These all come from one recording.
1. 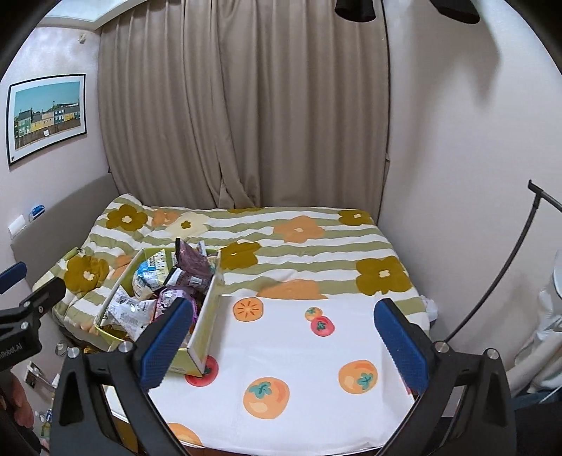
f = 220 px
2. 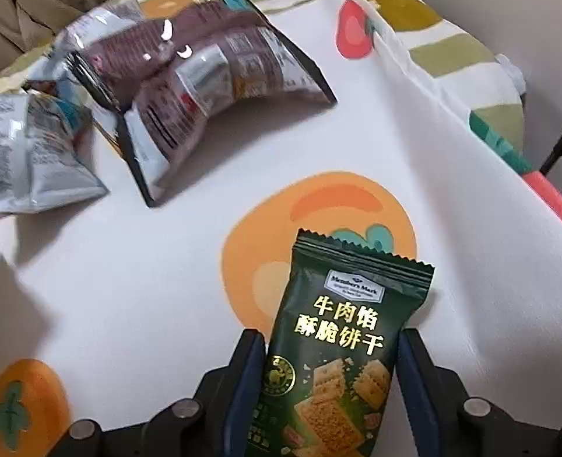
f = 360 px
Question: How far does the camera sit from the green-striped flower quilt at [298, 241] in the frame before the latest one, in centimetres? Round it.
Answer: 113 cm.

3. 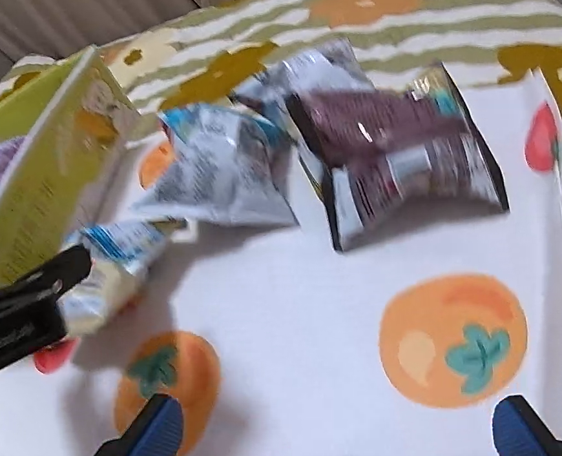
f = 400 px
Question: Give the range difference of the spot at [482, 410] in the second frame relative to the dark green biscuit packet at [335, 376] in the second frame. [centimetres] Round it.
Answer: -4 cm.

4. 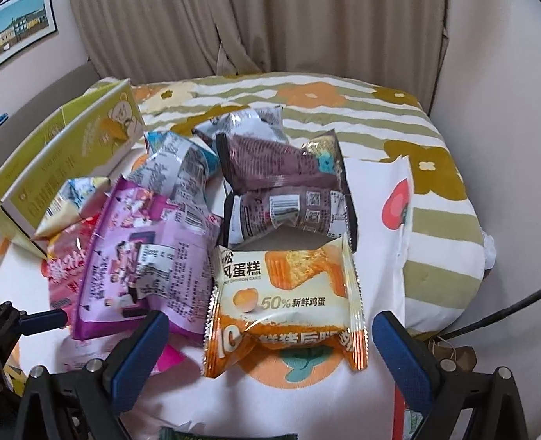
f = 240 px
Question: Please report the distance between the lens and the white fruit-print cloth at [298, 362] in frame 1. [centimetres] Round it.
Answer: 40 cm.

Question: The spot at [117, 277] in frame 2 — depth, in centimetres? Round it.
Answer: 17 cm.

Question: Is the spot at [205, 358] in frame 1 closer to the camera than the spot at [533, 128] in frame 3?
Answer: Nope.

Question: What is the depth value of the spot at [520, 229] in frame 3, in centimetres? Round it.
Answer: 23 cm.

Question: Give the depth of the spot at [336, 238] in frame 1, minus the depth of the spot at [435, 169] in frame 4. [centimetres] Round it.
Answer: 62 cm.

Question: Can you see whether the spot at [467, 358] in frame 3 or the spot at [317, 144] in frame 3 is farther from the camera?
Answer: The spot at [317, 144] in frame 3.

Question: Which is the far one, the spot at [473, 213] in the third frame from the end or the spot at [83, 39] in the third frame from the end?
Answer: The spot at [83, 39] in the third frame from the end.

